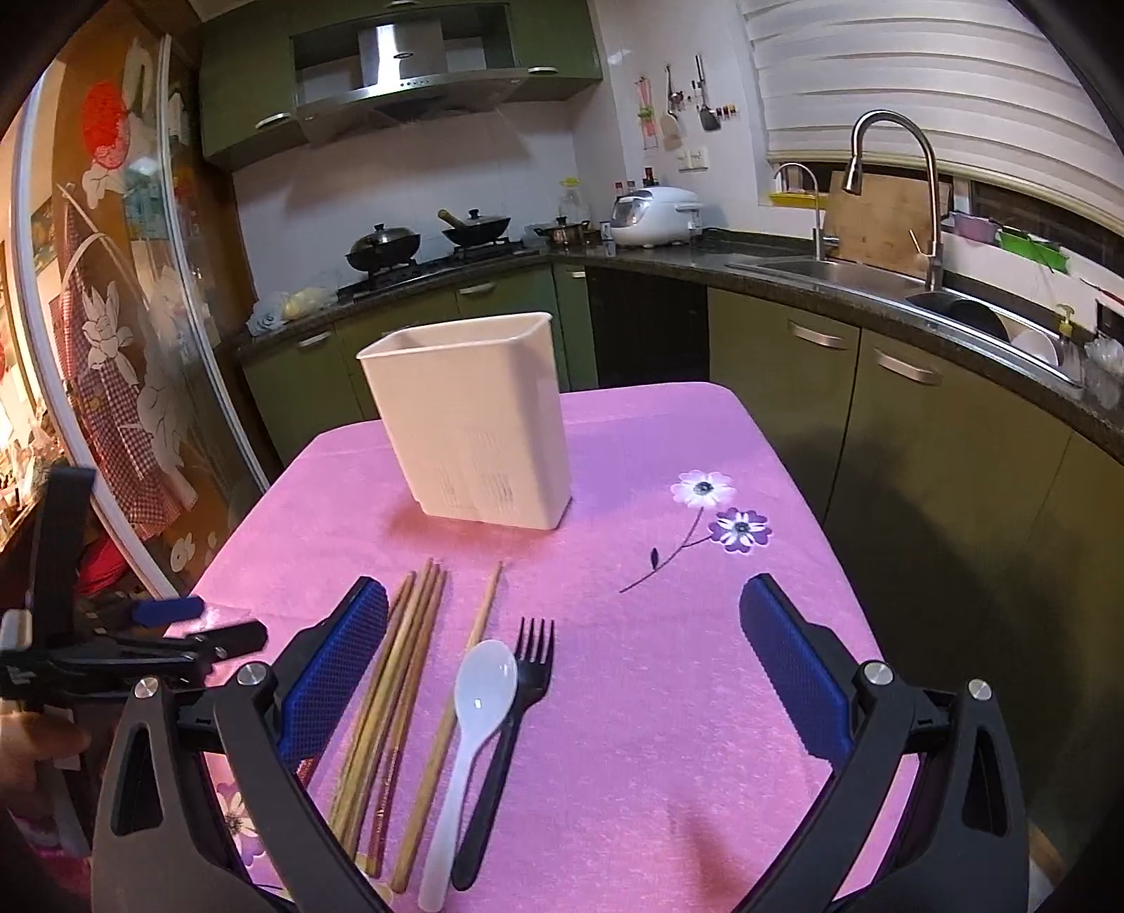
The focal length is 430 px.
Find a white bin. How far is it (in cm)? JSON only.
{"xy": [466, 394], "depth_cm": 28.3}
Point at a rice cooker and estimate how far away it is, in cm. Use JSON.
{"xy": [650, 217], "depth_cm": 121.8}
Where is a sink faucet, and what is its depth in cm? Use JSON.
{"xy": [852, 182], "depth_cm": 62.3}
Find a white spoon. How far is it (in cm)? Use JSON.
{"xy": [485, 680], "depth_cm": 22.3}
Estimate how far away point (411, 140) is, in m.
1.550
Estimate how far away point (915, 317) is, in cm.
47.7
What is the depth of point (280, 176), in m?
1.369
